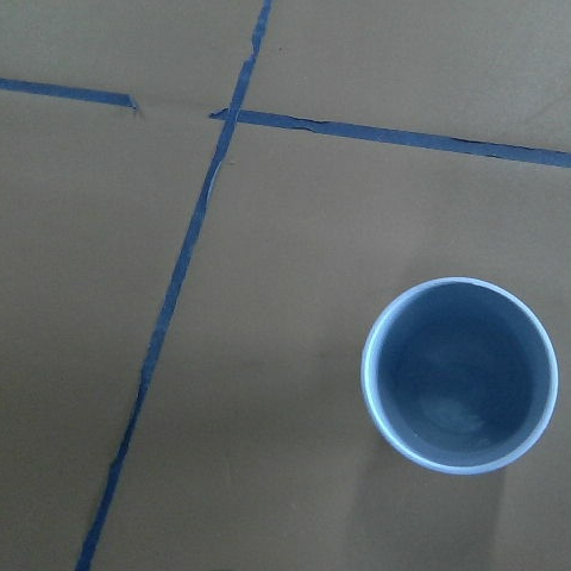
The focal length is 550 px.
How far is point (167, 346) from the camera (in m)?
0.364
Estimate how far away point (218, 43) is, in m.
0.418
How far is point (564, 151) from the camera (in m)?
0.344
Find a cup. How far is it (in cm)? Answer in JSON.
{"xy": [462, 368], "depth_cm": 31.4}
